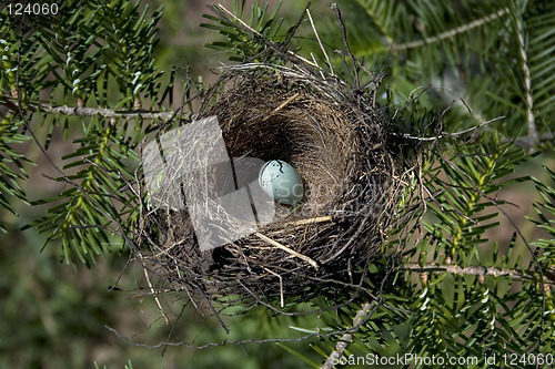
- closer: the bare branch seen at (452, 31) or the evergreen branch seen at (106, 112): The evergreen branch
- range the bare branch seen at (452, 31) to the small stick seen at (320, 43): 10.5 centimeters
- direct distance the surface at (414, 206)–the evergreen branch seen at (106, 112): 14.8 centimeters
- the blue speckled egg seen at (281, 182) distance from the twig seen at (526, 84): 13.6 centimeters
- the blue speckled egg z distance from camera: 44.1 centimeters
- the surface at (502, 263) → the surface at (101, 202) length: 18.3 centimeters
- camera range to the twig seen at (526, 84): 40.3 centimeters
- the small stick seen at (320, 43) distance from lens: 37.7 centimeters
